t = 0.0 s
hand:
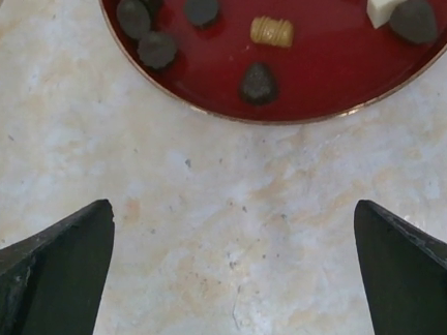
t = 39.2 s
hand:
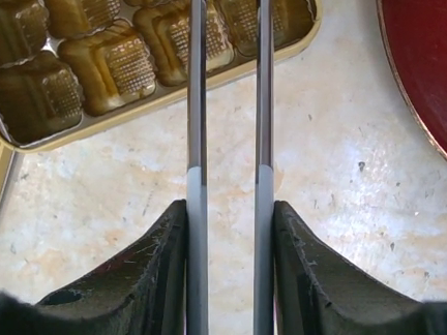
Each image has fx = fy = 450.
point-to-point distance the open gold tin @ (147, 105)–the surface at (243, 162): 82 mm
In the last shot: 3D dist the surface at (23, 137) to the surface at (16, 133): 4 mm
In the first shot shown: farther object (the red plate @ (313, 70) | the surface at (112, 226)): The red plate @ (313, 70)
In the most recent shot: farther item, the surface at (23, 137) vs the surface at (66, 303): The surface at (23, 137)
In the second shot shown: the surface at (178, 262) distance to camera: 107 mm
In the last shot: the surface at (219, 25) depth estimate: 258 mm
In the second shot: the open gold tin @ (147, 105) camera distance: 229 mm
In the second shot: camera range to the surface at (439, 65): 256 mm
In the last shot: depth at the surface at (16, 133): 243 mm
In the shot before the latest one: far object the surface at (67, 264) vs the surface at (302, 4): The surface at (302, 4)
